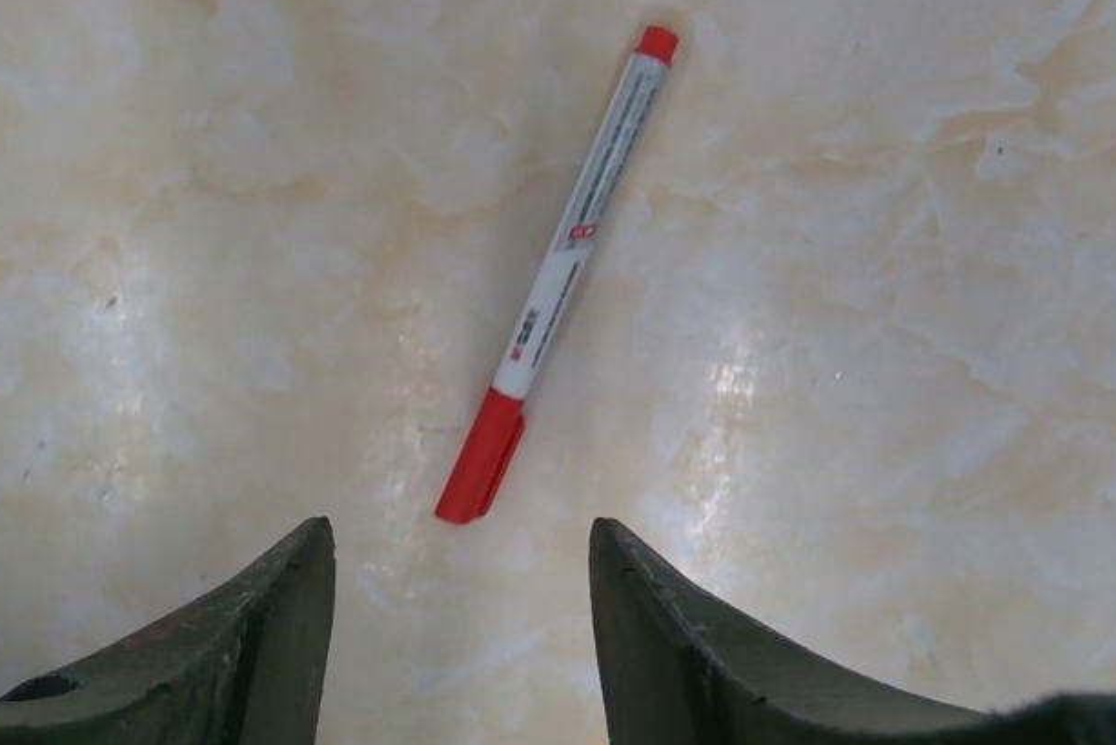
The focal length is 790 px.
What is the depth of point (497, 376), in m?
0.22
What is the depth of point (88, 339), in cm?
23.7
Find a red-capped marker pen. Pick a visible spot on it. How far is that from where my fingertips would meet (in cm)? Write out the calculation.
Where the fingertips would meet: at (464, 529), depth ≈ 14.9 cm
Red-capped marker pen: at (481, 465), depth ≈ 22.7 cm
Forward = object depth − fingertip depth = 22.7 − 14.9 = 7.8 cm
Right of the fingertips ≈ 0.3 cm
Down from the fingertips ≈ -0.8 cm
Distance = √(forward² + right² + down²) = √(7.8² + 0.3² + (-0.8)²) = 7.8 cm
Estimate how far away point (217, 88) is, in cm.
21.4
